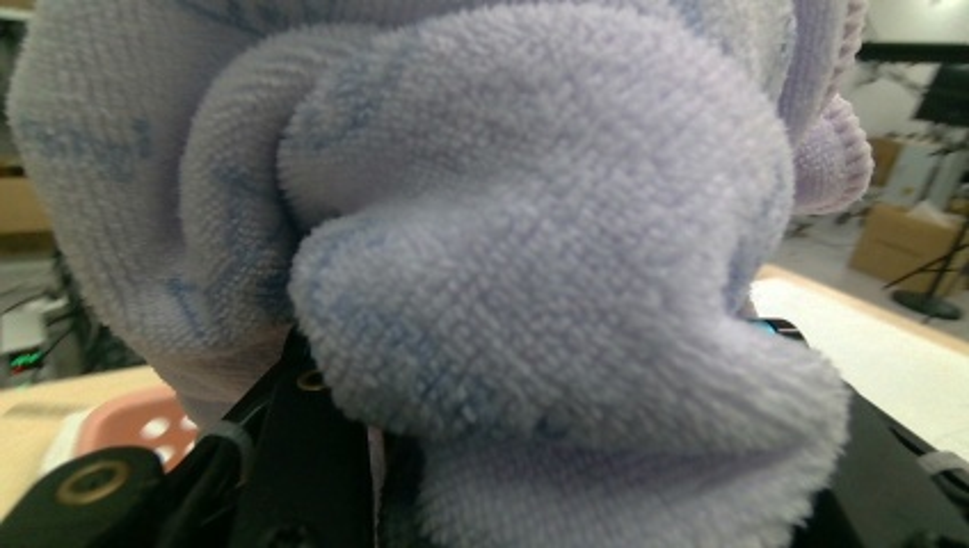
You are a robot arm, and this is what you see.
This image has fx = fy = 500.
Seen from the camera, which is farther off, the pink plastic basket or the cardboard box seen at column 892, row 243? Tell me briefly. The farther one is the cardboard box.
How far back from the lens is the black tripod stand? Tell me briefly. The camera is 237.2 cm from the black tripod stand.
